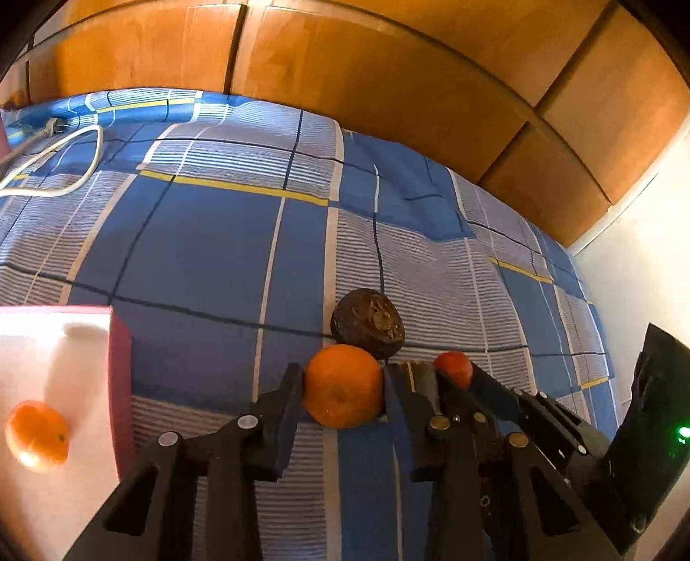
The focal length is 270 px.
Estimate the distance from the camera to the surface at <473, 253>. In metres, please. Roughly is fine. 0.23 m
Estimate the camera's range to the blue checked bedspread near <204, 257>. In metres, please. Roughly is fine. 0.15 m
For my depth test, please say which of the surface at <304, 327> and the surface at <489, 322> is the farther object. the surface at <489, 322>
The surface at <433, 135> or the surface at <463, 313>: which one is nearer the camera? the surface at <463, 313>
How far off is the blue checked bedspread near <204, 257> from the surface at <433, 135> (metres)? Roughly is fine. 0.32 m
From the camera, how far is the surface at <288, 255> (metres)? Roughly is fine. 0.17 m
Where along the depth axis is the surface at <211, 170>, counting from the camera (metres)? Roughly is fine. 0.18 m
